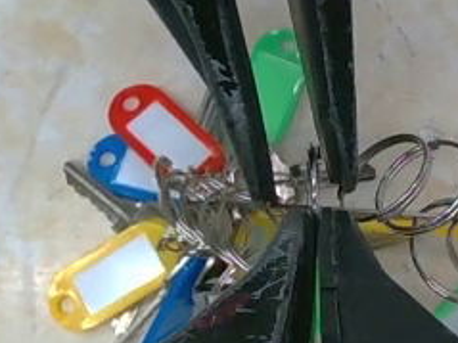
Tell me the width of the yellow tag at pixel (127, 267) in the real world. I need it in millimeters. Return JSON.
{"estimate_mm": 22}

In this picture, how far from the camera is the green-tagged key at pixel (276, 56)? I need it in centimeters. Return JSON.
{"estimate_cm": 27.4}

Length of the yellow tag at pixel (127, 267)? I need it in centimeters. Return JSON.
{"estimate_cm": 4.0}

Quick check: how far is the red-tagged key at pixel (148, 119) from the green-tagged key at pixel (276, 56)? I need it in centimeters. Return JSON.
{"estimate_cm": 5.1}

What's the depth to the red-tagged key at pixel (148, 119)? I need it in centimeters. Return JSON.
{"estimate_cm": 26.6}

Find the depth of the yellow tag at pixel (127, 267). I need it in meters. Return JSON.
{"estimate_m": 0.252}

